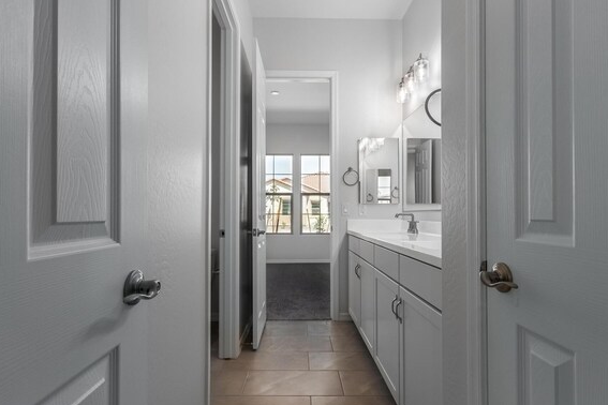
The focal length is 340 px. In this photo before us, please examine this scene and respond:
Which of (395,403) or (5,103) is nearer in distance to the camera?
(5,103)

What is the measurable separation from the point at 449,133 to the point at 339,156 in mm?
2174

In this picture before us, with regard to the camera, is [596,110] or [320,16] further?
[320,16]

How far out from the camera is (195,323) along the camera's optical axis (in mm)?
1467

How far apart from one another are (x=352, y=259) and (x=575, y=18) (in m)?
2.60

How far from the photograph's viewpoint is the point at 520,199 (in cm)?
71

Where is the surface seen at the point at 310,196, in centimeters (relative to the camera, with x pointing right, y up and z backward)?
(14, 12, -733)

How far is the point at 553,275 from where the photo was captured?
612mm

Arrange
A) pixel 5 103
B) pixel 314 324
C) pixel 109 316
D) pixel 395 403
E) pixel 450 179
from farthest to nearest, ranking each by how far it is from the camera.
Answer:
pixel 314 324 → pixel 395 403 → pixel 450 179 → pixel 109 316 → pixel 5 103

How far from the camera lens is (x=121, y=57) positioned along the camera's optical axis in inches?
24.8

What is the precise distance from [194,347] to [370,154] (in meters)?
2.33

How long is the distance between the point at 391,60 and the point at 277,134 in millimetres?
4248

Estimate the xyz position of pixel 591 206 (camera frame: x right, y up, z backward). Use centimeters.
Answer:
(46, -1, -54)

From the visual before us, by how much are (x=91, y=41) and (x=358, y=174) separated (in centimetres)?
281

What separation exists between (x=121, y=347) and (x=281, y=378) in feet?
5.44

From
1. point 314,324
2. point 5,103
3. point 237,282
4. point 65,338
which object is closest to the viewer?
point 5,103

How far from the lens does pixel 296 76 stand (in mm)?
3278

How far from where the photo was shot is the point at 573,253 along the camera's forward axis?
0.57 metres

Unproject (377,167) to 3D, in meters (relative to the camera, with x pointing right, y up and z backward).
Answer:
(0.70, 0.33, -3.22)

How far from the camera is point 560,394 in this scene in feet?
1.95

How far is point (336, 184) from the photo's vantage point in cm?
325

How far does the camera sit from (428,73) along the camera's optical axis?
2.63m

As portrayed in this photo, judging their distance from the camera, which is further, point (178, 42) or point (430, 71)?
point (430, 71)
